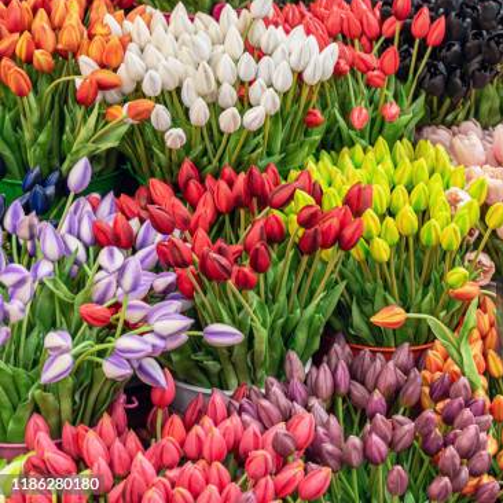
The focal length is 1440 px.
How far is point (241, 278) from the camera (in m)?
1.685
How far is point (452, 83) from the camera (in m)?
2.092
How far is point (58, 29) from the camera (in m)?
1.905
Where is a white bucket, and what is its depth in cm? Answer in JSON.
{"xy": [191, 395], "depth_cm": 182.0}
